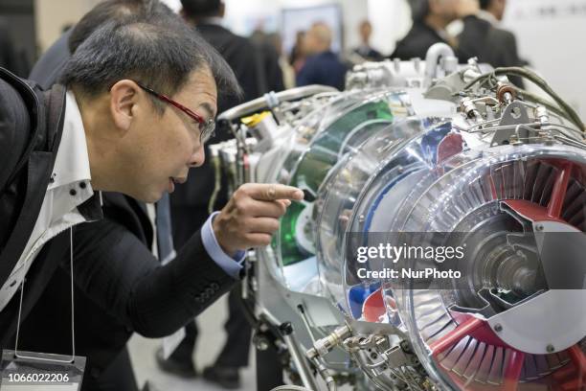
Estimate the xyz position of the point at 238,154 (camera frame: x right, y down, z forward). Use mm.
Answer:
(-104, -78, 1545)

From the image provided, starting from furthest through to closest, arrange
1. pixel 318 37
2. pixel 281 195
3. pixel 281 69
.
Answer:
pixel 318 37 > pixel 281 69 > pixel 281 195

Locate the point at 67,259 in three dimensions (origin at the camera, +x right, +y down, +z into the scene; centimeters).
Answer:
(-42, 12, 150)

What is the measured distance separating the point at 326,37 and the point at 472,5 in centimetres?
253

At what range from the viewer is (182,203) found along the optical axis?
260 cm

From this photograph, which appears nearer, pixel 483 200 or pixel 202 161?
pixel 483 200

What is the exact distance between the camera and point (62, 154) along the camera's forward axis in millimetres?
1155

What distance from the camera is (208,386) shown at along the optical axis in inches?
104

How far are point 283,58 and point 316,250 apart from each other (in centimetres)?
700

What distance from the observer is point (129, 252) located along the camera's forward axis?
1509mm

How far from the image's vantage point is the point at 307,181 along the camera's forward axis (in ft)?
4.58

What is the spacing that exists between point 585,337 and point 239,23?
7.95 m

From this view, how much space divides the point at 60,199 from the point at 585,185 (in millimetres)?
727

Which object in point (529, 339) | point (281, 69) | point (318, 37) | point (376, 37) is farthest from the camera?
point (376, 37)

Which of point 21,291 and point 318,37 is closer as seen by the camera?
point 21,291

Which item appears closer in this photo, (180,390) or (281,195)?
(281,195)

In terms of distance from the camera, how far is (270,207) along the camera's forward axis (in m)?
1.19

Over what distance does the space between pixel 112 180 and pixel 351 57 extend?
395 centimetres

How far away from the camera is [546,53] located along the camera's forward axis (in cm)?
393

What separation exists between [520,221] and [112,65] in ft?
2.05

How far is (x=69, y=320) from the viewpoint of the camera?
5.45 ft

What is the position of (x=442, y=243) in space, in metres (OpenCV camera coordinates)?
(0.18, 0.06, 0.95)

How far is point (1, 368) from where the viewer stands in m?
1.21
